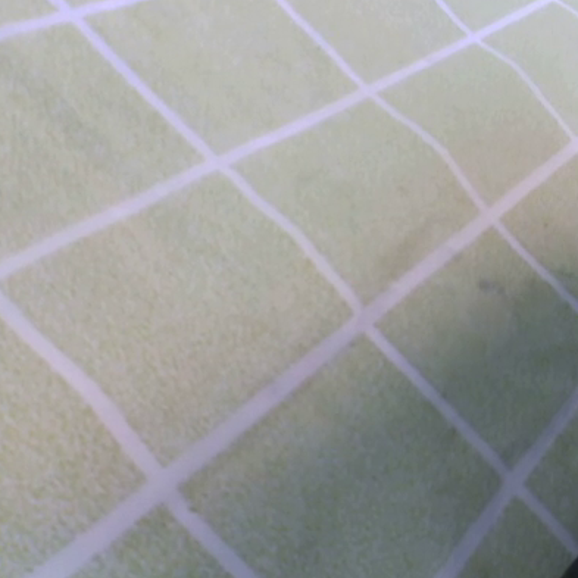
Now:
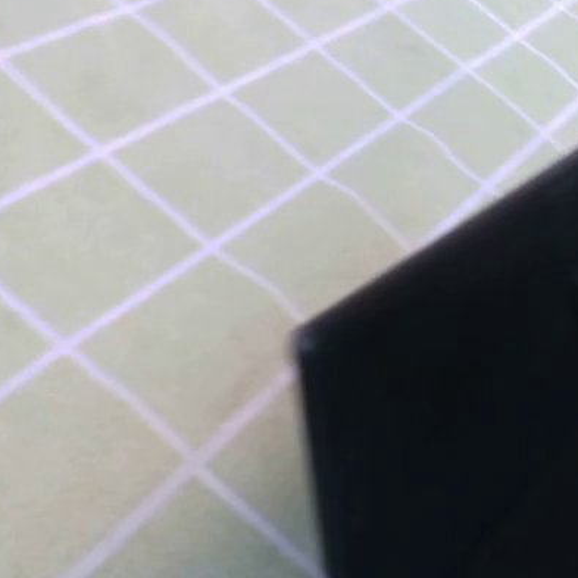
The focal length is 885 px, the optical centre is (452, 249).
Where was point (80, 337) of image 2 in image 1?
[232, 158]
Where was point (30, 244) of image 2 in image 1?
[173, 48]
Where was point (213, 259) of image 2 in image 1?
[372, 104]
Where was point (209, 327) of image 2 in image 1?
[371, 174]
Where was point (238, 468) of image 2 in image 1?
[410, 334]
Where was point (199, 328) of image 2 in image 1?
[360, 173]
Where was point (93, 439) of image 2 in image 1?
[251, 272]
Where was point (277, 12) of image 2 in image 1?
out of view
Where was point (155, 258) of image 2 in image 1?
[309, 89]
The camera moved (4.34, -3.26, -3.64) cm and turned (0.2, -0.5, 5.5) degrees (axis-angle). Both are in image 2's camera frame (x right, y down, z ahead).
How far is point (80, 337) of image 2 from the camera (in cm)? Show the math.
Same point in image 1: (232, 158)
Lens distortion: small
With the camera's turn undone = (232, 158) rotated by (-0.2, 0.5, -5.5) degrees = (233, 182)
Parallax in y = 182 − 337 = -155 px
Pixels from centre = 182 − 249 = -67 px
Depth = (focal length × move down − pixels from centre × move ahead) / parallax = (885 × (-3.26) − (-67) × (-3.64)) / (-155) = (-2885.1 − 243.88) / (-155) = -3128.98 / (-155) = 20.2 cm
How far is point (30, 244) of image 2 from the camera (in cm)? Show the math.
Same point in image 1: (173, 48)
Lens distortion: small
With the camera's turn undone = (173, 48) rotated by (-0.2, 0.5, -5.5) degrees = (164, 79)
Parallax in y = 79 − 244 = -165 px
Pixels from centre = 79 − 249 = -170 px
Depth = (focal length × move down − pixels from centre × move ahead) / parallax = (885 × (-3.26) − (-170) × (-3.64)) / (-165) = (-2885.1 − 618.8) / (-165) = -3503.9 / (-165) = 21.2 cm
